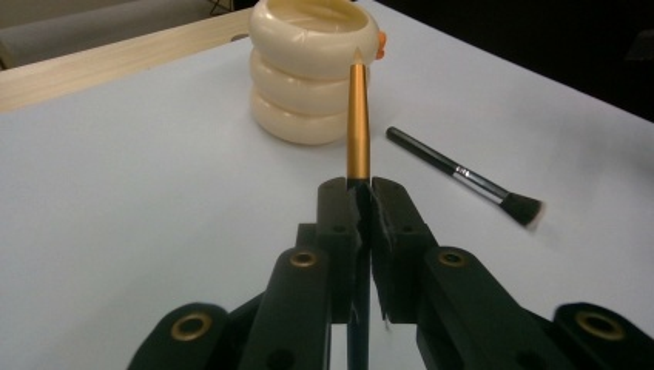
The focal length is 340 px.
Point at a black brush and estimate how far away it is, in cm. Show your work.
Position in the image: (525, 208)
Edge pixels: (404, 148), (539, 217)
Size in the image = √((539 − 404)² + (217 − 148)²) = 152 px
Real size ≈ 12.4 cm
Distance from the camera = focal length × real size / size in the image = 340 × 12.4 / 152 = 27.7 cm
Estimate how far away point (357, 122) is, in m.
0.094
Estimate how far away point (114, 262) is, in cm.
19.9
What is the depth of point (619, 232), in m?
0.289
